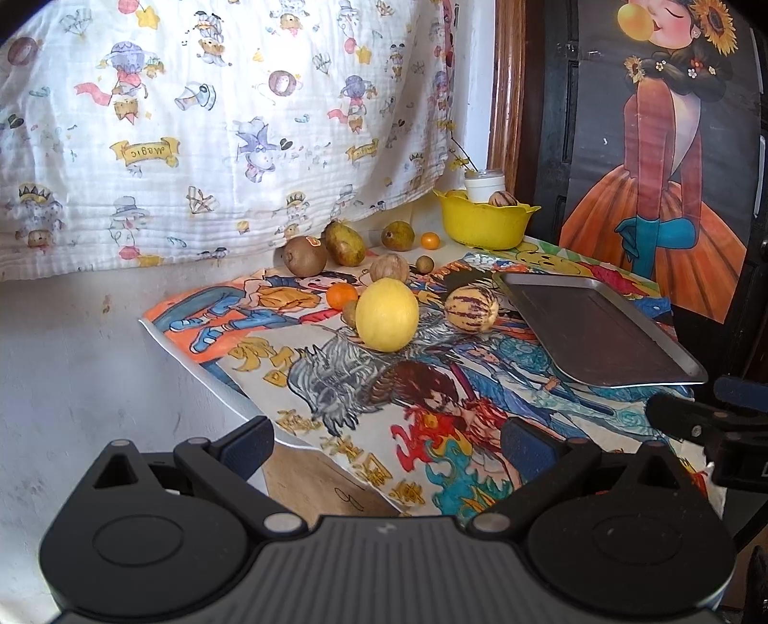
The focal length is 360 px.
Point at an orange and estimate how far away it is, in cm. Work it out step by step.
Position in the image: (340, 293)
Endpoints: (328, 303), (353, 286)
Span in the image = √((353 - 328)² + (303 - 286)²) = 30 px
Actual span ≈ 3.3 cm
Distance from the camera = focal length × actual span / span in the image = 360 × 3.3 / 30 = 39.6 cm
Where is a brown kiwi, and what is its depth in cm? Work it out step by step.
Position in the image: (305, 256)
Endpoints: (305, 236), (305, 277)
Span in the image = 277 - 236 = 41 px
Actual span ≈ 5.4 cm
Distance from the camera = focal length × actual span / span in the image = 360 × 5.4 / 41 = 47.4 cm
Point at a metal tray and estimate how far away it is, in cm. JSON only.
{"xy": [595, 336], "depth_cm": 36.9}
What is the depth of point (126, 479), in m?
0.073
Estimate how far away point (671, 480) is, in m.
0.062
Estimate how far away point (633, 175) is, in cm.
73.5
